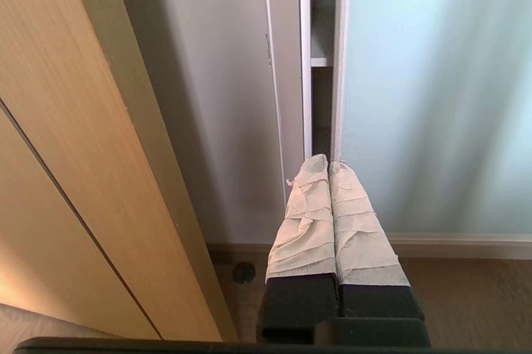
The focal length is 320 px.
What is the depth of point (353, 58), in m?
0.57
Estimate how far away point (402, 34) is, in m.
0.54
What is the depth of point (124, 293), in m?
0.58
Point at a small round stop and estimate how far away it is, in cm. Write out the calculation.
Position in the image: (244, 272)
Edges: (231, 273), (255, 273)
Apparent span = 255 - 231 = 24 px
Physical span ≈ 6.7 cm
Depth = focal length · physical span / apparent span = 320 · 6.7 / 24 = 89.3 cm
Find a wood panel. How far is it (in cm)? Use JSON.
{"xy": [57, 170], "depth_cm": 38.0}
